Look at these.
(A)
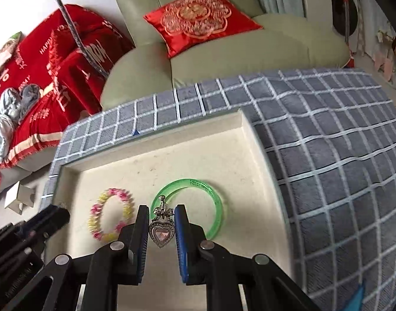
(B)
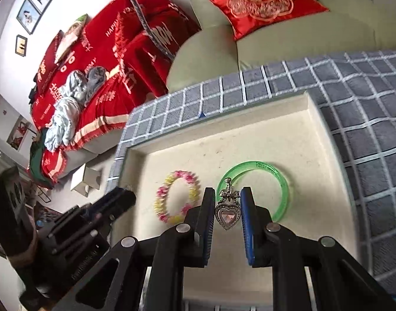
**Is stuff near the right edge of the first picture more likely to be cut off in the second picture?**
yes

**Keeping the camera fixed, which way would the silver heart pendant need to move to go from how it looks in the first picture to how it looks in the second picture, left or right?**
right

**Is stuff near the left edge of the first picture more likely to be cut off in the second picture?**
no

